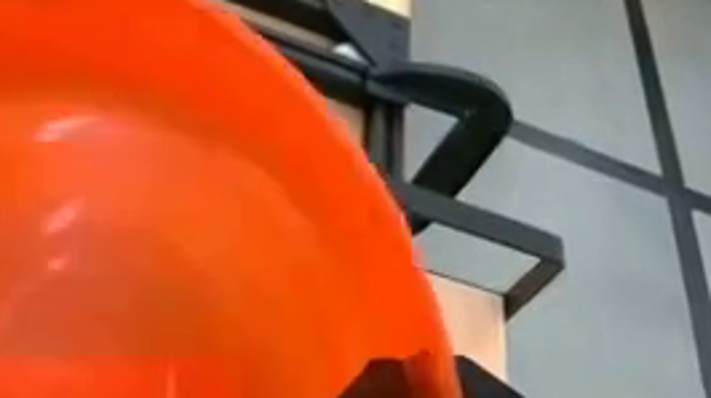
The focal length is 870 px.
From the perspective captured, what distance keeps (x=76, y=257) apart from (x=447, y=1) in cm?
220.9

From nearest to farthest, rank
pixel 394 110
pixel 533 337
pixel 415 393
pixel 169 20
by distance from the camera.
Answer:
pixel 415 393
pixel 169 20
pixel 394 110
pixel 533 337

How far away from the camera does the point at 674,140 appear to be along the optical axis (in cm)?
229.7

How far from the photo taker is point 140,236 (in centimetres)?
13.9

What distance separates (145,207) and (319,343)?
0.117 feet

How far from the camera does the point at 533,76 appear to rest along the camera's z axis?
2.225 m

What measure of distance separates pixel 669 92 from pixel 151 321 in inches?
97.82

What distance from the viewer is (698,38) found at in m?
2.699

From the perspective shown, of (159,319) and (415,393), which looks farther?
(159,319)

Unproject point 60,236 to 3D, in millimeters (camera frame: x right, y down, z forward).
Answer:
(-48, 6, 140)

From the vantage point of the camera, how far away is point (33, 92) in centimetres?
13.3

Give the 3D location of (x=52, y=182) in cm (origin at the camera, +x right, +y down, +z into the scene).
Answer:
(-4.9, -0.2, 13.9)

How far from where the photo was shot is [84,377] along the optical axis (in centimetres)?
14.0

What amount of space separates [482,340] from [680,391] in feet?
5.340

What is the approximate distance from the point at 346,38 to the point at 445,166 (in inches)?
4.08

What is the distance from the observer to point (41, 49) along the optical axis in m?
0.127

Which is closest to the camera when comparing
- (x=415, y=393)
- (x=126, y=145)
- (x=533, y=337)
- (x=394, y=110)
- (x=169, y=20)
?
(x=415, y=393)

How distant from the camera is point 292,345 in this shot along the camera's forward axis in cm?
13.4

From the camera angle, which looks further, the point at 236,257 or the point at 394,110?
the point at 394,110

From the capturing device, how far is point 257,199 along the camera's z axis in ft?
0.437

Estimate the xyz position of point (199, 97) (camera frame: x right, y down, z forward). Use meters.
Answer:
(-0.023, -0.015, 0.127)

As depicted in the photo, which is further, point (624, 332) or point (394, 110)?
point (624, 332)

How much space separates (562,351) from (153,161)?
5.342ft
